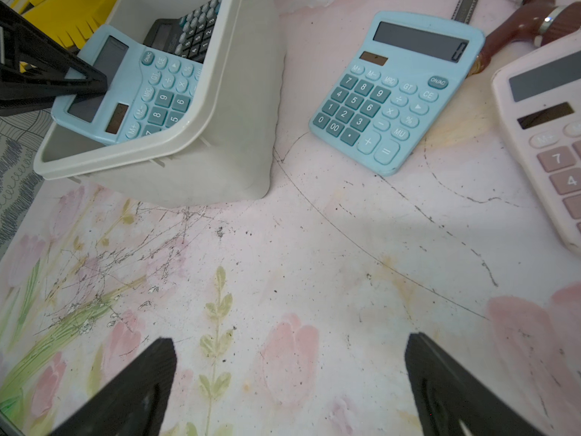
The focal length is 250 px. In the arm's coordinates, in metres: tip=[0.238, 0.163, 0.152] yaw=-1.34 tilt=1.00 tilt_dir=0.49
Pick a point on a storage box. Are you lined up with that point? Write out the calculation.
Storage box: pixel (204, 162)
Going straight down, the gripper lands at: (353, 350)
Offset right in the image ~ -0.088 m
Offset up in the image ~ 0.127 m
Image right, in the arm's axes = (cos(yaw), sin(yaw)) = (cos(-1.34), sin(-1.34)) = (0.229, -0.973)
Image up, in the arm's axes = (-sin(yaw), cos(yaw)) = (0.973, 0.229)
Move = offset right * image right + offset up * image up = -0.088 * (0.229, -0.973) + 0.127 * (0.973, 0.229) = (0.103, 0.115) m
Goal = tip + move = (0.238, 0.163) + (0.103, 0.115) = (0.341, 0.278) m
Length of the move = sqrt(0.103**2 + 0.115**2) = 0.154 m
Lined up (within 0.02 m)? 0.154 >= 0.02, so no
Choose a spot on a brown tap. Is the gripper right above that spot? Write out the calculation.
Brown tap: pixel (540, 21)
Going straight down, the gripper lands at: (353, 350)
Offset right in the image ~ 0.198 m
Offset up in the image ~ 0.238 m
Image right, in the arm's axes = (cos(yaw), sin(yaw)) = (cos(-1.34), sin(-1.34)) = (0.229, -0.973)
Image up, in the arm's axes = (-sin(yaw), cos(yaw)) = (0.973, 0.229)
Move = offset right * image right + offset up * image up = 0.198 * (0.229, -0.973) + 0.238 * (0.973, 0.229) = (0.277, -0.138) m
Goal = tip + move = (0.238, 0.163) + (0.277, -0.138) = (0.515, 0.025) m
Length of the move = sqrt(0.277**2 + (-0.138)**2) = 0.309 m
Lined up (within 0.02 m)? 0.309 >= 0.02, so no
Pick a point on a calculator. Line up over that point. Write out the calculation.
Calculator: pixel (387, 98)
Going straight down, the gripper lands at: (353, 350)
Offset right in the image ~ 0.065 m
Offset up in the image ~ 0.214 m
Image right, in the arm's axes = (cos(yaw), sin(yaw)) = (cos(-1.34), sin(-1.34)) = (0.229, -0.973)
Image up, in the arm's axes = (-sin(yaw), cos(yaw)) = (0.973, 0.229)
Move = offset right * image right + offset up * image up = 0.065 * (0.229, -0.973) + 0.214 * (0.973, 0.229) = (0.223, -0.014) m
Goal = tip + move = (0.238, 0.163) + (0.223, -0.014) = (0.461, 0.149) m
Length of the move = sqrt(0.223**2 + (-0.014)**2) = 0.223 m
Lined up before moving (within 0.02 m)? 0.223 >= 0.02, so no
